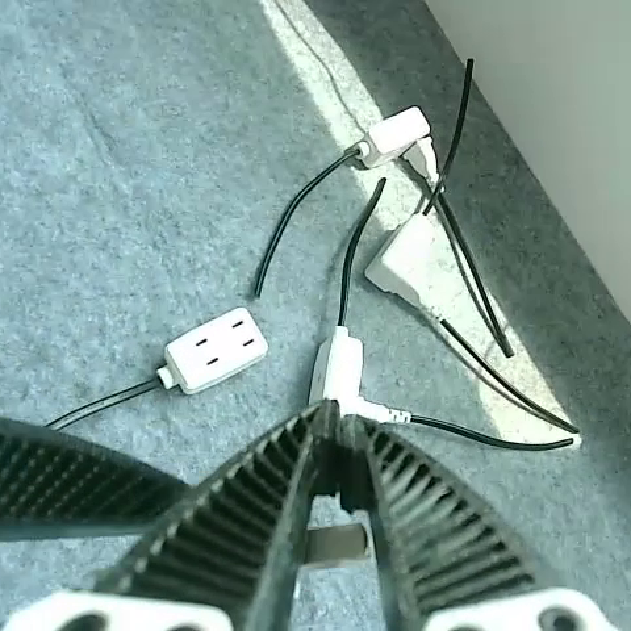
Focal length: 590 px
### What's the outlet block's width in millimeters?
29 mm

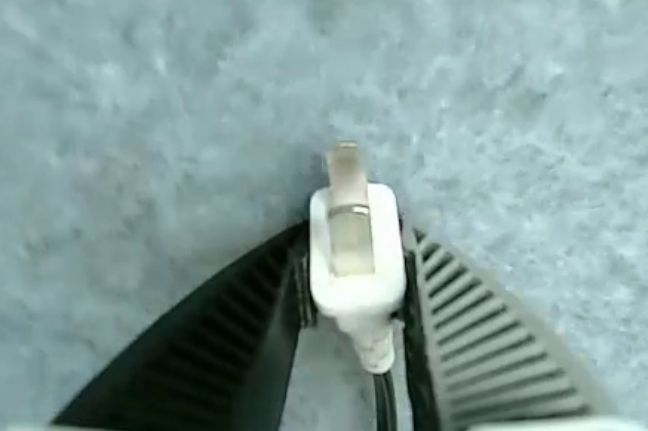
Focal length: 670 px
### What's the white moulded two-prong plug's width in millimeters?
15 mm

